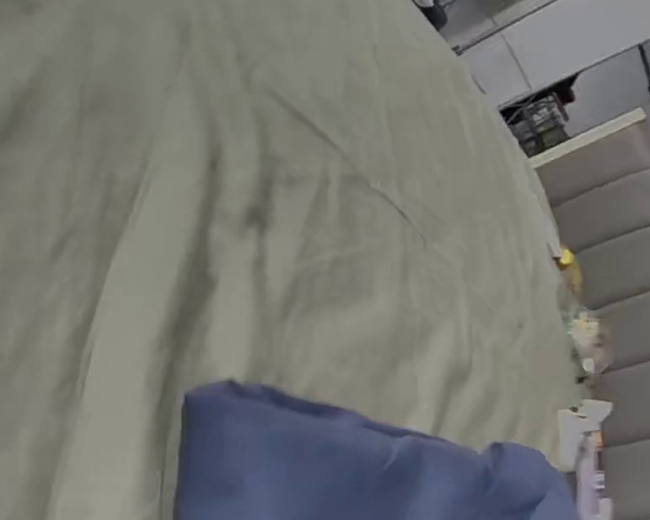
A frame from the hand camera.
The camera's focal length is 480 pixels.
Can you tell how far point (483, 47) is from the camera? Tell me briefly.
Point (483, 47) sits 335.1 centimetres from the camera.
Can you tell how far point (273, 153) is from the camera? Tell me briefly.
Point (273, 153) sits 24.1 centimetres from the camera.
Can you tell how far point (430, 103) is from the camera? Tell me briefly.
Point (430, 103) sits 58.4 centimetres from the camera.
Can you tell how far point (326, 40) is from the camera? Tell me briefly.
Point (326, 40) sits 38.1 centimetres from the camera.
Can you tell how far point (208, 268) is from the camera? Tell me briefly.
Point (208, 268) sits 17.4 centimetres from the camera.
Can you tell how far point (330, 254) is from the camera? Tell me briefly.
Point (330, 254) sits 24.9 centimetres from the camera.
